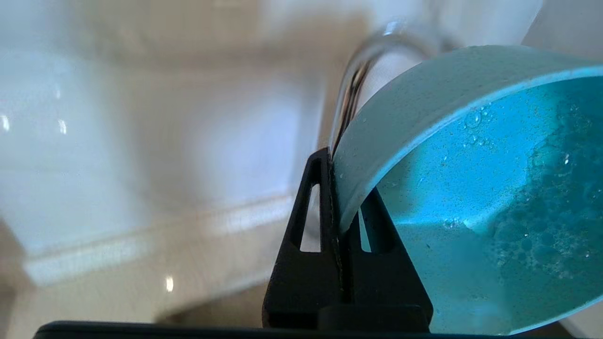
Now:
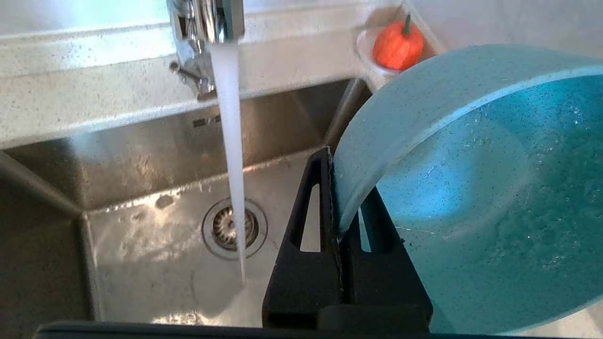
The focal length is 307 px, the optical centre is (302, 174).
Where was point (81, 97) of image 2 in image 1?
[243, 251]
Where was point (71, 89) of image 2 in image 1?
[234, 245]
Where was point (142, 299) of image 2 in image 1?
out of view
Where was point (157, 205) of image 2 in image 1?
out of view
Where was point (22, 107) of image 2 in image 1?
[200, 264]
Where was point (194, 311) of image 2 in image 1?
out of view
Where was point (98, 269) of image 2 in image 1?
out of view
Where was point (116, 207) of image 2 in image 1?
out of view
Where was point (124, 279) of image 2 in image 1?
out of view
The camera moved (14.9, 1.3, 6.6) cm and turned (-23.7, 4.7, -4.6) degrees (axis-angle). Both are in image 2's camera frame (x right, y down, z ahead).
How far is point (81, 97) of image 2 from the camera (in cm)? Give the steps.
In image 1: (243, 251)
Lens distortion: small
Corrected for the turn = (243, 251) rotated by (23.7, -4.7, 4.6) degrees = (216, 116)
Shift in x = 216 - 81 = 135 px
Pixels from centre = 216 - 302 = -86 px
Depth = (focal length * move right - pixels from centre * move ahead) / shift = (307 * 14.9 - (-86) * 6.6) / 135 = (4574.3 - (-567.6)) / 135 = 5141.9 / 135 = 38.1 cm
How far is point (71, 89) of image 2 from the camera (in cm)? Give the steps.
In image 1: (234, 245)
Lens distortion: small
Corrected for the turn = (234, 245) rotated by (23.7, -4.7, 4.6) degrees = (207, 109)
Shift in x = 207 - 71 = 136 px
Pixels from centre = 207 - 302 = -95 px
Depth = (focal length * move right - pixels from centre * move ahead) / shift = (307 * 14.9 - (-95) * 6.6) / 136 = (4574.3 - (-627)) / 136 = 5201.3 / 136 = 38.2 cm
